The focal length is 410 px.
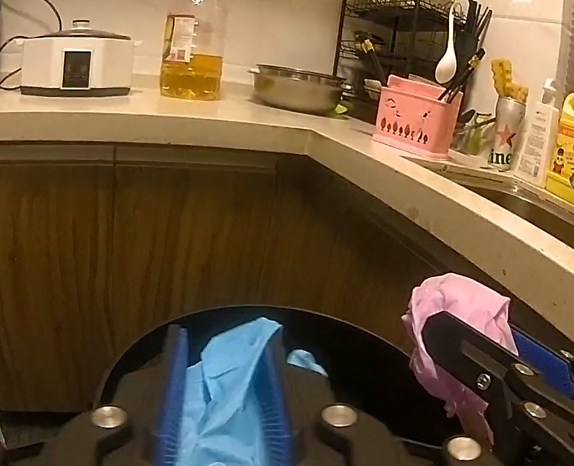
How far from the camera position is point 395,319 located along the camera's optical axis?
0.549 meters

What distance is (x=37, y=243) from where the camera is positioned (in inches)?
25.07

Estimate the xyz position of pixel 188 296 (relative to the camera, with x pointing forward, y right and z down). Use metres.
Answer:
(0.803, -0.196, 0.126)

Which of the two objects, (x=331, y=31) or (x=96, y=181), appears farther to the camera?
(x=331, y=31)

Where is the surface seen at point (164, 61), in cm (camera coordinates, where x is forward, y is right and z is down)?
(92.9, -29.0, -42.9)

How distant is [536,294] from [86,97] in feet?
2.764

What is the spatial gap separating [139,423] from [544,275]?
34.7 cm

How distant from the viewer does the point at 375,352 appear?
308 millimetres

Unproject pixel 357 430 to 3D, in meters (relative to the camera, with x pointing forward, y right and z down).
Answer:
(0.076, 0.015, 0.039)

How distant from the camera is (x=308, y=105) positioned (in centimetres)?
106.8

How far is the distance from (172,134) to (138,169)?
86 mm

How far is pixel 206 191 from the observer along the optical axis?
729 millimetres

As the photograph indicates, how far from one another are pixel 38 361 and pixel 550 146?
119.3 cm

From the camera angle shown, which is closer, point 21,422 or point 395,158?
point 395,158

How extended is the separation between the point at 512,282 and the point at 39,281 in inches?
29.18

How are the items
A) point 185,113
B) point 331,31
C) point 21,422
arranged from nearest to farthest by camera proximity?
point 185,113
point 21,422
point 331,31

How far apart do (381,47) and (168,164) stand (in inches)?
33.96

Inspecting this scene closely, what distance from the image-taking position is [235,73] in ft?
3.920

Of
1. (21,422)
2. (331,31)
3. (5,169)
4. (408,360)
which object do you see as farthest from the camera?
(331,31)

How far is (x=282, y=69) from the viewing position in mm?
1036

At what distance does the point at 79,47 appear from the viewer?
726 mm

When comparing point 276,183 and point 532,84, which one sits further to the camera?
point 532,84

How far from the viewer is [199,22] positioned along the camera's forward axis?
89.9 cm
